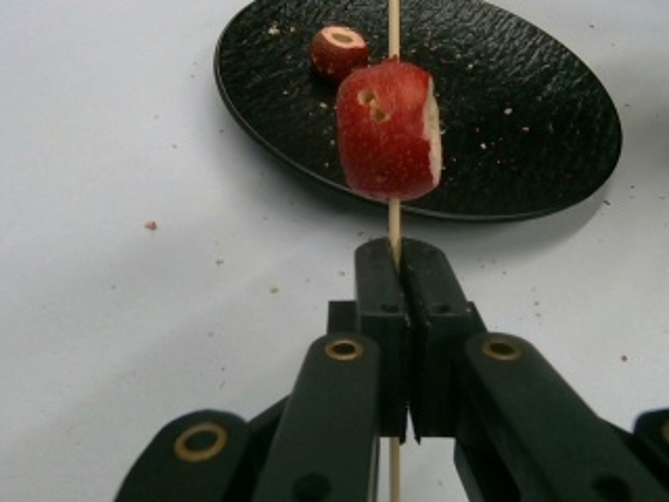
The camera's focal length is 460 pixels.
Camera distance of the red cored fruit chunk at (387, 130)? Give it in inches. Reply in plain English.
Depth: 3 inches.
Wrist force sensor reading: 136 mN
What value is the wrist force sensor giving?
The wrist force sensor reads 136 mN.
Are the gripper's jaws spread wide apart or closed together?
Closed together
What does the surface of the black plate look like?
It has a rough, wrinkled texture.
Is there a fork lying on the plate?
No, there is no fork on the plate.
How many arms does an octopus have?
An octopus has eight arms.
